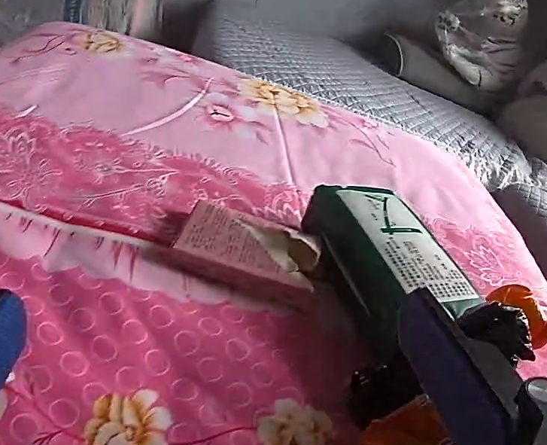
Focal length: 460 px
Relative to pixel <293, 321>, pixel <458, 201> is further back by 0.260m.
The distance from the camera to pixel <543, 91> is 1.834m.
Along the optical axis, pixel <298, 99> is offset behind pixel <387, 284> by 0.351m.
